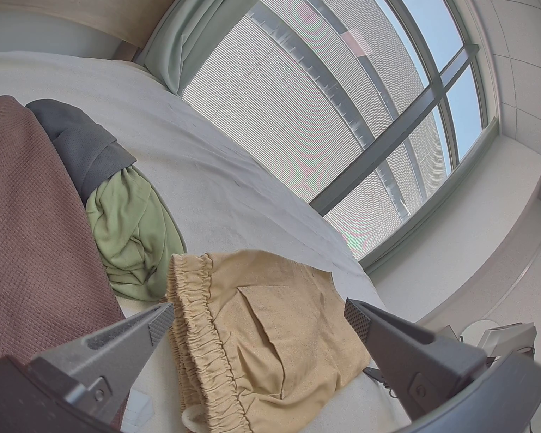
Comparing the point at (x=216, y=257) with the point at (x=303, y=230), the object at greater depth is the point at (x=303, y=230).
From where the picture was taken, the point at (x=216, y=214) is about 31.5 centimetres away.
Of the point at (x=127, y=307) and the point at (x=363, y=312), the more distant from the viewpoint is the point at (x=127, y=307).
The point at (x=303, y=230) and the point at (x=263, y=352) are 57.5 centimetres apart.
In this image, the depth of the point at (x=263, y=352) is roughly 13.5 centimetres.
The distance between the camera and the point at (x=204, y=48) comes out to 66.0 centimetres.
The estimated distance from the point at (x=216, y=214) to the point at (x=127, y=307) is 21.6 centimetres.
